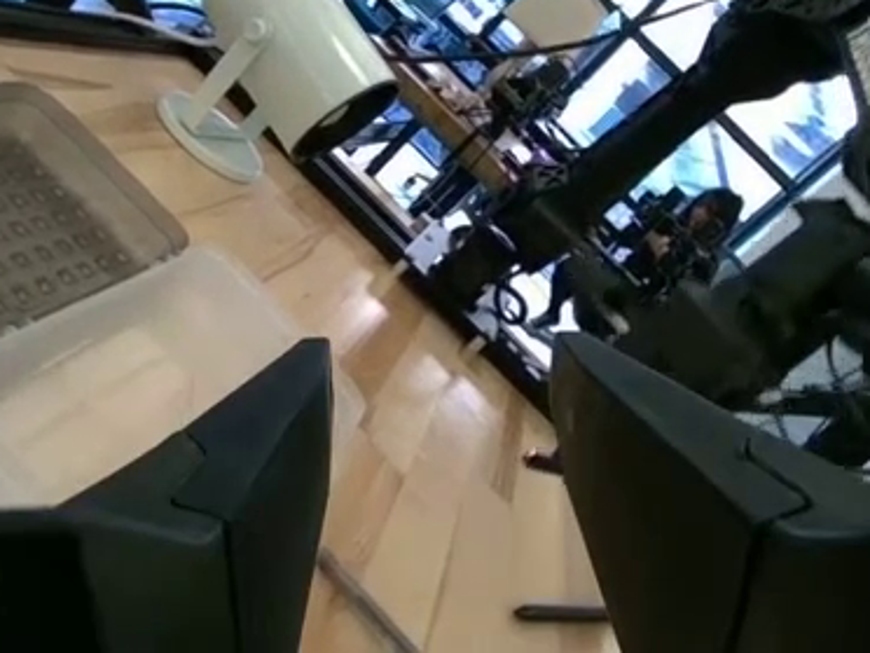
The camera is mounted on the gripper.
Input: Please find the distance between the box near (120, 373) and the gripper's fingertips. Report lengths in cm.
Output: 27.8 centimetres
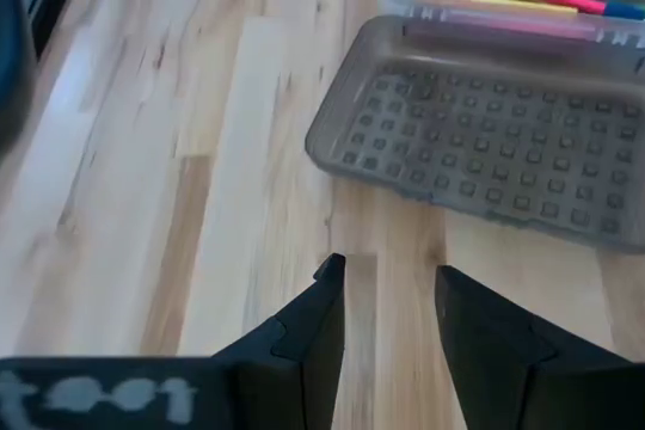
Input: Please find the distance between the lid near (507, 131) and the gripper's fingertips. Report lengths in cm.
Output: 20.3 centimetres
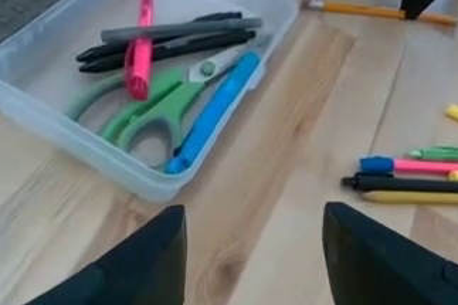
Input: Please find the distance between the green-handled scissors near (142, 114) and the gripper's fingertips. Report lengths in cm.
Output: 19.6 centimetres
